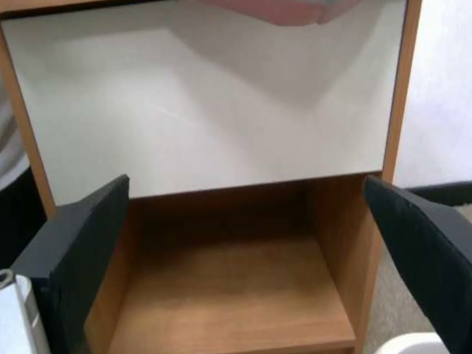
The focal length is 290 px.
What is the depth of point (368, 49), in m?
0.258
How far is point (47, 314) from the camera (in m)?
0.075
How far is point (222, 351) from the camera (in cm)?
40.7
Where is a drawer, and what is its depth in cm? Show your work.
Location: (182, 95)
Opposite edges: (28, 113), (395, 71)
Size in pixels = √((395 − 28)² + (113 − 71)²) = 369 px
Physical size ≈ 35.0 cm
Distance from the camera = focal length × physical size / size in pixels = 290 × 35.0 / 369 = 27.5 cm
